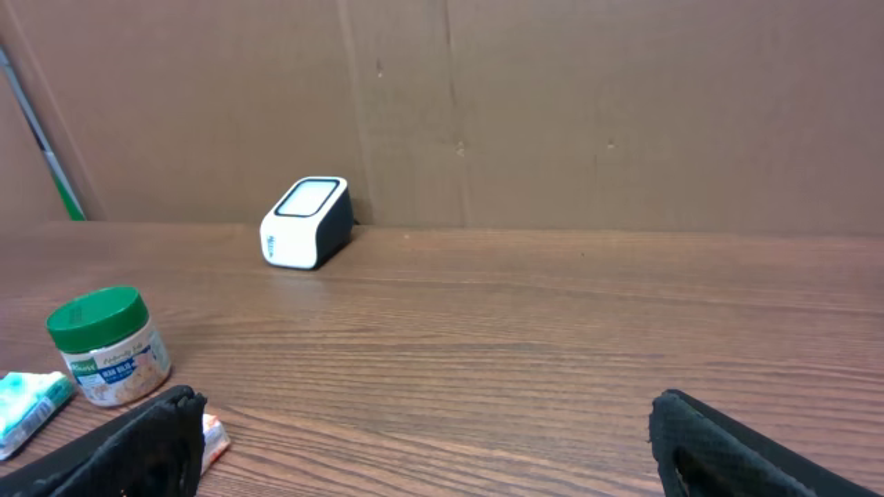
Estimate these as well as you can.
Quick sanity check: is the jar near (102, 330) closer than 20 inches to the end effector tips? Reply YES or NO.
YES
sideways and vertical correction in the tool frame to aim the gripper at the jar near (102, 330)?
left by 10.5 inches, then down by 5.3 inches
